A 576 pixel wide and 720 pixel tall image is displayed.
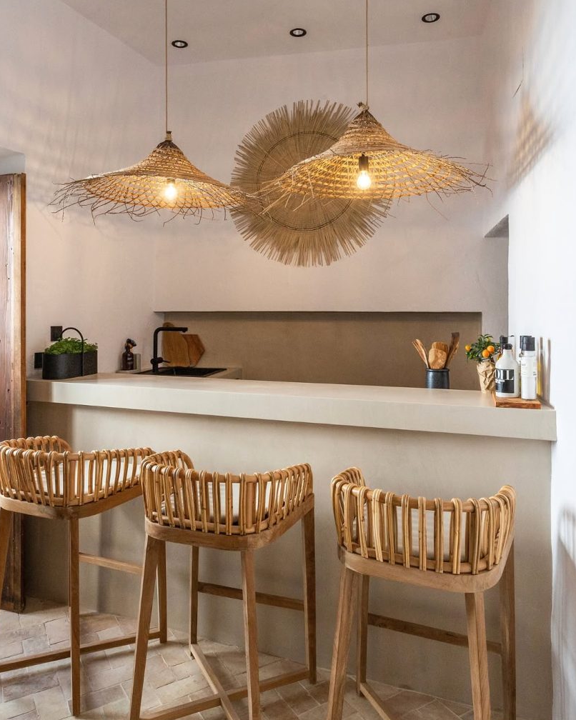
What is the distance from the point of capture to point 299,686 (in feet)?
6.28

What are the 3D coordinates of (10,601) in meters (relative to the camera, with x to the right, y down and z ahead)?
(-1.16, 1.01, 2.39)

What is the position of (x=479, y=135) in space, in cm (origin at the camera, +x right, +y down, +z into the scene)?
(104, -122, 310)

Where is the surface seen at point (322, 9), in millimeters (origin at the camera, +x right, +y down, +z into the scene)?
(173, -1747, 2842)

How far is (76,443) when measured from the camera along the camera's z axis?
7.91 feet

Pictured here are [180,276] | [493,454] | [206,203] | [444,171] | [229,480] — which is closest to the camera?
[229,480]

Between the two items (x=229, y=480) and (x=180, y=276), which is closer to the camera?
(x=229, y=480)

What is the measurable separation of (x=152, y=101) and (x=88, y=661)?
300 centimetres

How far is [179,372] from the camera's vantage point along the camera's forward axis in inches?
140

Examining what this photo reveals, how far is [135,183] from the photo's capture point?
7.75ft

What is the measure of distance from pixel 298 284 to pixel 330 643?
2027 millimetres

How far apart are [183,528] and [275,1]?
8.27 ft

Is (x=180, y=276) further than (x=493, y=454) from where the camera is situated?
Yes

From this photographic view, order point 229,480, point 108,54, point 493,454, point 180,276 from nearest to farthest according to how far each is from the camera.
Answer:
point 229,480, point 493,454, point 108,54, point 180,276

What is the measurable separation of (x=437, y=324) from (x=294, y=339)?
34.0 inches

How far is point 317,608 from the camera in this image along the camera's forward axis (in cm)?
202

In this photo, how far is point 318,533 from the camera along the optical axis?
2.02m

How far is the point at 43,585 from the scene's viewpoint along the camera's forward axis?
247cm

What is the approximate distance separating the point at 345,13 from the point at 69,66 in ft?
4.57

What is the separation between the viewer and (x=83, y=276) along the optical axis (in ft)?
9.59

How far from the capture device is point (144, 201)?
103 inches

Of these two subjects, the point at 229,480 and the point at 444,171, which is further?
the point at 444,171

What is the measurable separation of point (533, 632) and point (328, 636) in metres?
0.67
